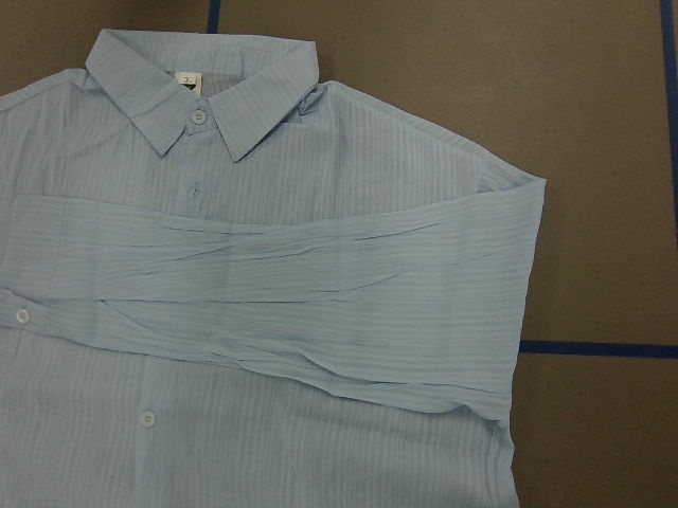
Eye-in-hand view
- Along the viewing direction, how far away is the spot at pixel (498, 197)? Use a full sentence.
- In this image, the depth of the spot at pixel (498, 197) is roughly 397 mm.
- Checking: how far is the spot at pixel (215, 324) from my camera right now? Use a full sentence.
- The distance between the lens and the spot at pixel (215, 324) is 397 mm.
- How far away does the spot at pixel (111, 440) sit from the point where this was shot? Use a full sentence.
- The spot at pixel (111, 440) sits 385 mm from the camera.
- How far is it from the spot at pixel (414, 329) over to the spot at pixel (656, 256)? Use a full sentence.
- distance from the spot at pixel (414, 329) to the spot at pixel (656, 256) is roughly 198 mm
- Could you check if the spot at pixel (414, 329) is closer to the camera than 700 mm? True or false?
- true
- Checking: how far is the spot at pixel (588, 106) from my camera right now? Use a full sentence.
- From the lens, the spot at pixel (588, 106) is about 410 mm away.
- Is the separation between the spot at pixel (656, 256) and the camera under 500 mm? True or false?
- true
